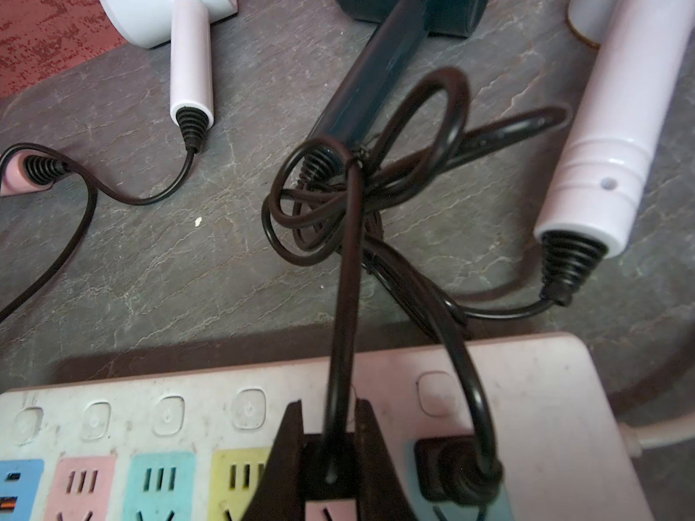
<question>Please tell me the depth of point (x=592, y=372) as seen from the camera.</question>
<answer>From the viewpoint of this photo, point (x=592, y=372) is 11.8 cm away.</answer>
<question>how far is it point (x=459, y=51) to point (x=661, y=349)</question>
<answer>The distance of point (x=459, y=51) from point (x=661, y=349) is about 21.9 cm.</answer>
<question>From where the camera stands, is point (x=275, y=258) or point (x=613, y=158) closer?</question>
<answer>Between point (x=275, y=258) and point (x=613, y=158), the one that comes first in depth is point (x=613, y=158).</answer>
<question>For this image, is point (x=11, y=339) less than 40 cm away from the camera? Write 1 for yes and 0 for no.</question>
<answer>1</answer>
